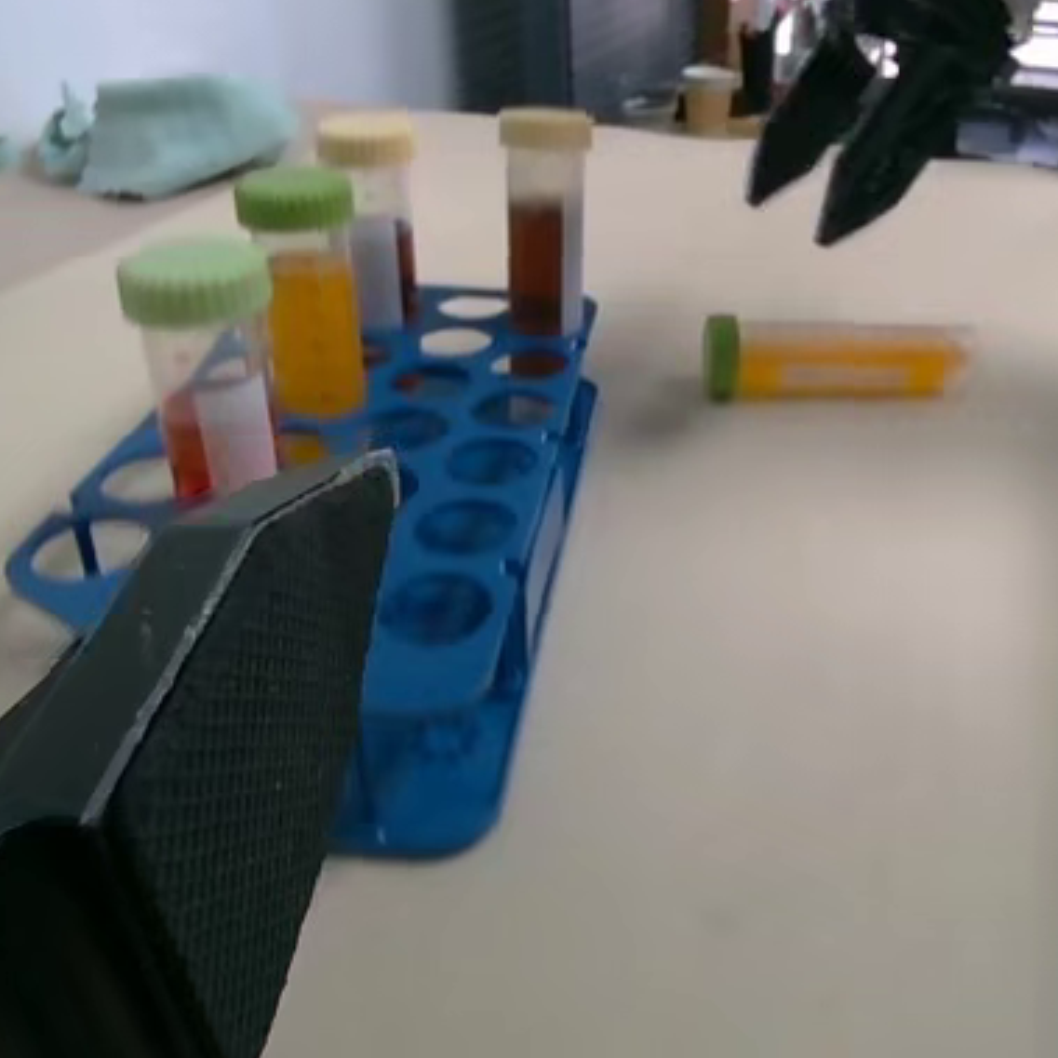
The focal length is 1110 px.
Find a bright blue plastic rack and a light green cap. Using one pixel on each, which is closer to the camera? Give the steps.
Bright blue plastic rack: pixel (487, 425), depth ≈ 34.8 cm
Light green cap: pixel (213, 280), depth ≈ 25.6 cm
Compare the depths: 25.6 < 34.8
Closer: light green cap
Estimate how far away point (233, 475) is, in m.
0.28
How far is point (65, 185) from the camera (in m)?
0.75
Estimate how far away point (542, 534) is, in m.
0.32
